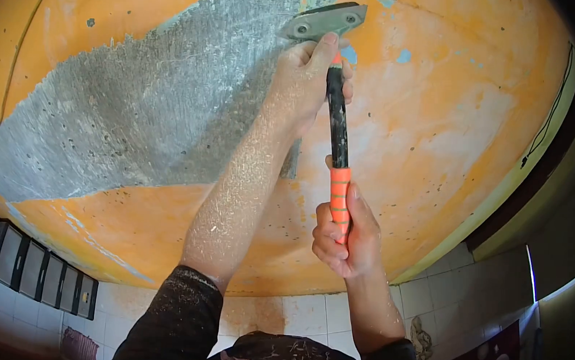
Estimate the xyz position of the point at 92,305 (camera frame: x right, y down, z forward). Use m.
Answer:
(-1.717, 1.065, 1.157)

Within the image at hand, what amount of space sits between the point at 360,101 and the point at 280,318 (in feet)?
4.785

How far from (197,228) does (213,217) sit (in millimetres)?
32

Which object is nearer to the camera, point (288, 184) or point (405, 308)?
point (288, 184)

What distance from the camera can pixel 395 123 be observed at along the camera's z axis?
0.372 m

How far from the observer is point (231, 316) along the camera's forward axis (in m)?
1.304

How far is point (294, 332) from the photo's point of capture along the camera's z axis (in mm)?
1247

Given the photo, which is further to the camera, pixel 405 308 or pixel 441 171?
pixel 405 308

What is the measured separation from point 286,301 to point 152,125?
145.7 cm

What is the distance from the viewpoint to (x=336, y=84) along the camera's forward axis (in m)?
0.230

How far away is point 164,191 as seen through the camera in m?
0.481

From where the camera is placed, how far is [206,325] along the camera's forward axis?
0.222 m

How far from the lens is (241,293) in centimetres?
135.3

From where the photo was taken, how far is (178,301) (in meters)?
0.221

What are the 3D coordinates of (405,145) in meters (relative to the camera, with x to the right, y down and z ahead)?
(0.246, -0.076, 0.418)

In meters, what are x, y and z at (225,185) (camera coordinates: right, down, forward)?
(-0.071, 0.006, 0.253)

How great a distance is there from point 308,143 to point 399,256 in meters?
0.866

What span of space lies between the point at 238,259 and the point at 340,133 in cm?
21.3

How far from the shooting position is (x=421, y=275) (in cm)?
146.7

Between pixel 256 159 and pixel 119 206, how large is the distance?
1.775 feet
